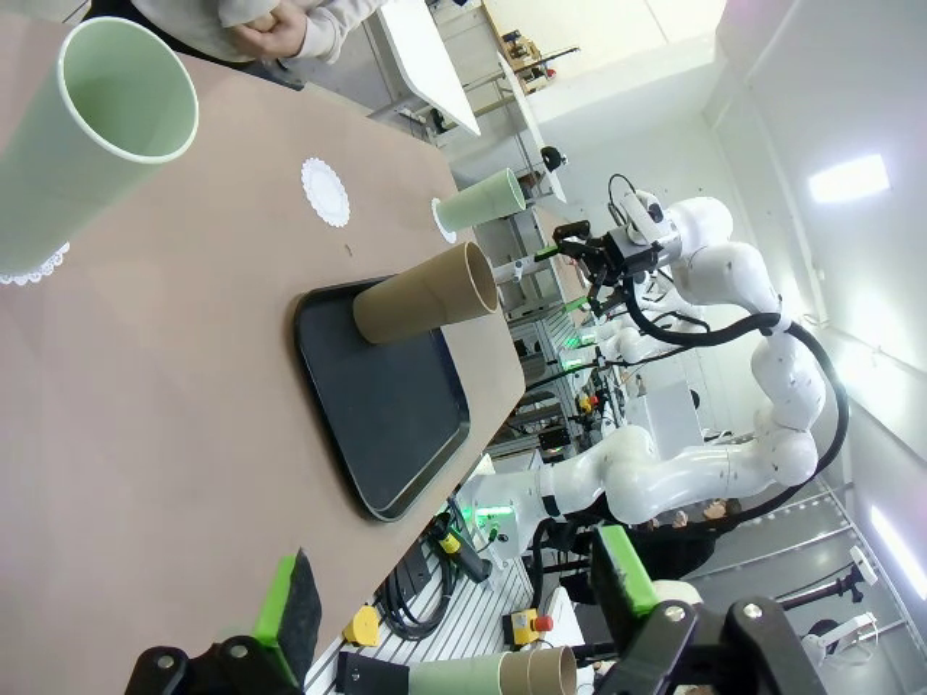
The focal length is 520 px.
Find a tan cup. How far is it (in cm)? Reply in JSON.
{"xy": [445, 290], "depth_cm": 55.2}
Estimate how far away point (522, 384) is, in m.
1.19
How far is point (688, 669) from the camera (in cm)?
8.2
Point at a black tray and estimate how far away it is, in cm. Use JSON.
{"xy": [391, 398], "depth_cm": 64.1}
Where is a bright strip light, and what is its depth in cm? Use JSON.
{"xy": [861, 177], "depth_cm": 235.1}
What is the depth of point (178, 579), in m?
0.30
